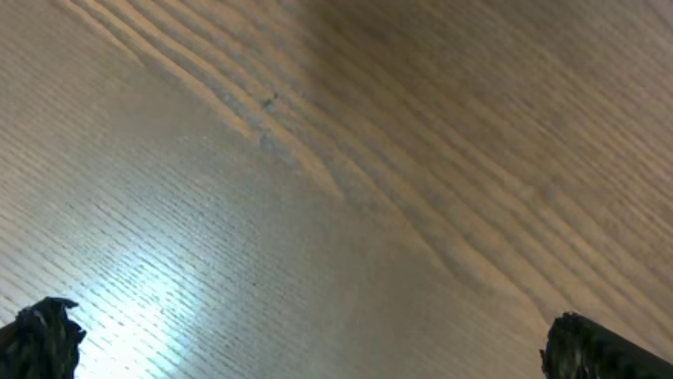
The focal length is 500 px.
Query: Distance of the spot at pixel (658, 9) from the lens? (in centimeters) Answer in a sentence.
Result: Measured from the camera, the spot at pixel (658, 9) is 30.0 cm away.
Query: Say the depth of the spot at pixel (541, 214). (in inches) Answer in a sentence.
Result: From the viewpoint of this photo, the spot at pixel (541, 214) is 11.9 in away.
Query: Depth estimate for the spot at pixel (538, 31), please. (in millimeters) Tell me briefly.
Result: The spot at pixel (538, 31) sits 293 mm from the camera.
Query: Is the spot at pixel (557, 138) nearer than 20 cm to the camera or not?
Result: No.
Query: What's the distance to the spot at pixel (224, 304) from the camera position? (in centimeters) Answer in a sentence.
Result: In camera coordinates, the spot at pixel (224, 304) has a depth of 28.6 cm.
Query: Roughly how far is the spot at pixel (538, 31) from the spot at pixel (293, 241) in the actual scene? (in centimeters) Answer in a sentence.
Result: The distance separating the spot at pixel (538, 31) and the spot at pixel (293, 241) is roughly 18.8 cm.
